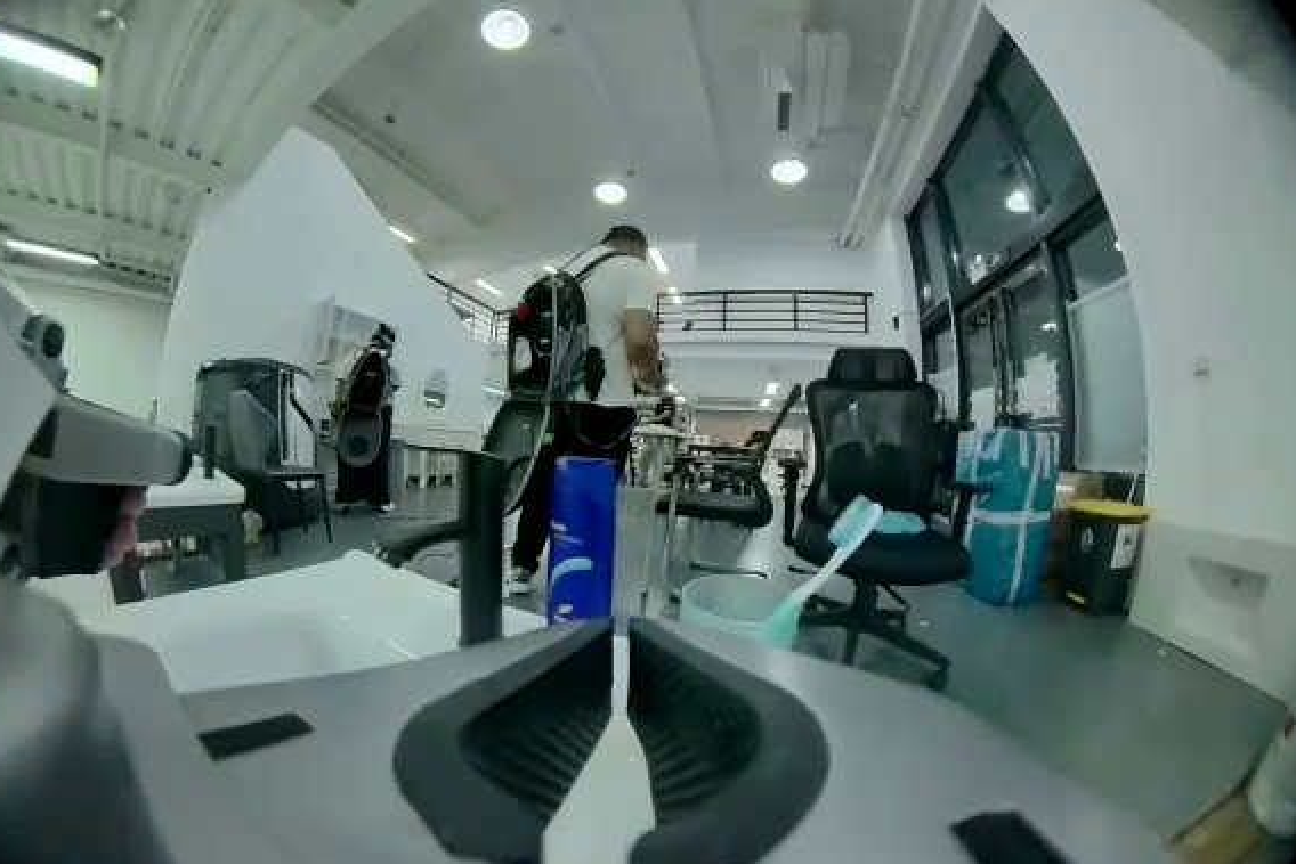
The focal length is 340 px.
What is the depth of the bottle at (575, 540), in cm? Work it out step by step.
Physical size ≈ 4.6 cm
Edges: (551, 539), (615, 542)
Apparent size = sqrt((615 - 551)^2 + (542 - 539)^2) = 64 px
Distance = focal length * physical size / apparent size = 340 * 4.6 / 64 = 24.4 cm
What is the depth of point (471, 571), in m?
0.274
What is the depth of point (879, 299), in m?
4.517
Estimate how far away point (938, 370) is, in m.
3.443
